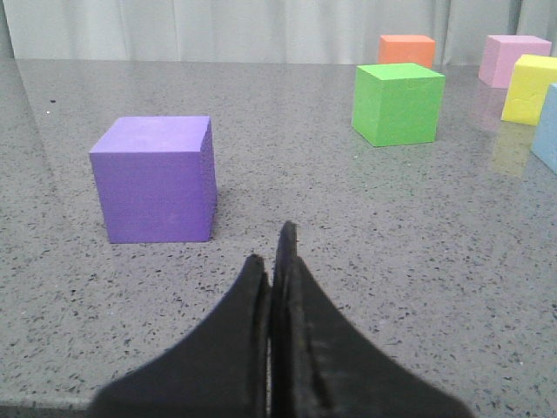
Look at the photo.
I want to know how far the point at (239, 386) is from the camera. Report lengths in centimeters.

The point at (239, 386) sits about 6.0 cm away.

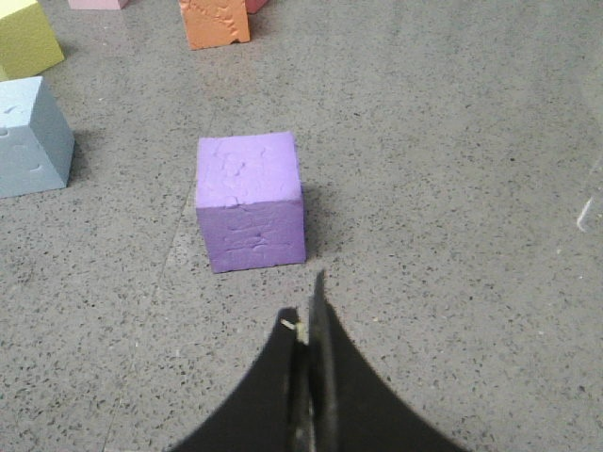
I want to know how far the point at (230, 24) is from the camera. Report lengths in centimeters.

The point at (230, 24) sits about 47.1 cm away.

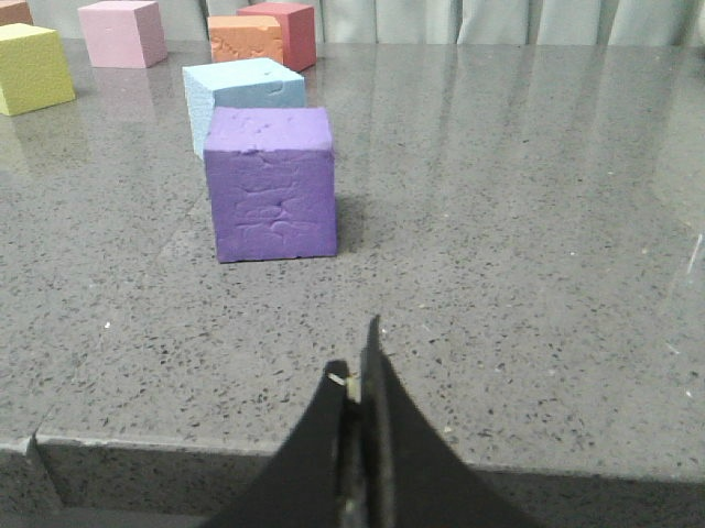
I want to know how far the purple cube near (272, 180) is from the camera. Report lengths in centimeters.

The purple cube near (272, 180) sits about 24.9 cm away.

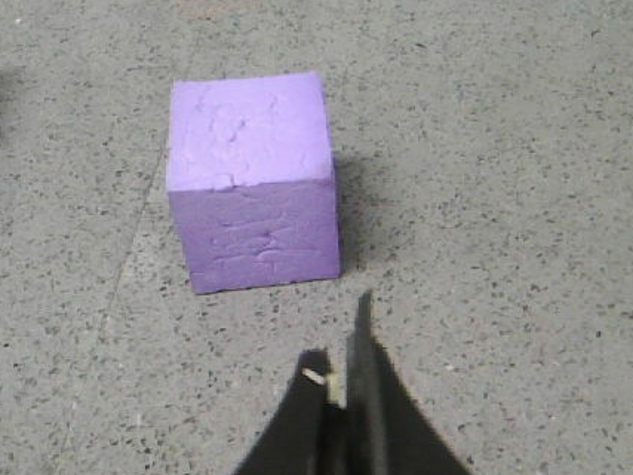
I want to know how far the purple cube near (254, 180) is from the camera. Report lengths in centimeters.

The purple cube near (254, 180) sits about 25.0 cm away.

